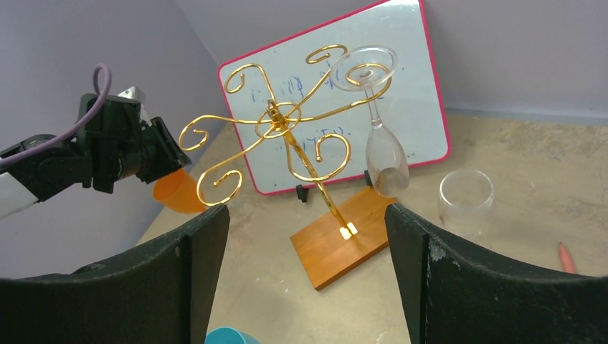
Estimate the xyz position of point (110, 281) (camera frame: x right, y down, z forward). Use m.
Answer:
(-0.040, 0.021, 0.062)

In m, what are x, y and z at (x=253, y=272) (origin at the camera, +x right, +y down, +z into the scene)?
(-0.114, 0.194, 0.632)

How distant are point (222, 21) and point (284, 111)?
0.369 m

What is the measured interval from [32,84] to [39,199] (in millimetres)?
408

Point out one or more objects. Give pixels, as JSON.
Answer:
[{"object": "clear tumbler", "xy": [467, 201]}, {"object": "clear wine glass", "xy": [383, 153]}]

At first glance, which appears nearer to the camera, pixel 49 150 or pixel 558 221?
pixel 49 150

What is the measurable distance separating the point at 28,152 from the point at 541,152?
757 mm

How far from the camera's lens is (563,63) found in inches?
19.78

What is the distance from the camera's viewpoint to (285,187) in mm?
689

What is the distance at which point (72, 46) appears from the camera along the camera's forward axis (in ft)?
2.202

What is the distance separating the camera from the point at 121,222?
0.822 m

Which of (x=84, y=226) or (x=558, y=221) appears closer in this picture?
(x=558, y=221)

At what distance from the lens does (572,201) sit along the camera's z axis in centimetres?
48.1

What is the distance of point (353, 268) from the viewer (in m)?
0.553

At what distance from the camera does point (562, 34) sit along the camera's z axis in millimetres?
471

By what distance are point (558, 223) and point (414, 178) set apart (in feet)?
0.766

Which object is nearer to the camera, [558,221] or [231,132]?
[558,221]

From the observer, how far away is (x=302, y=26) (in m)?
0.700
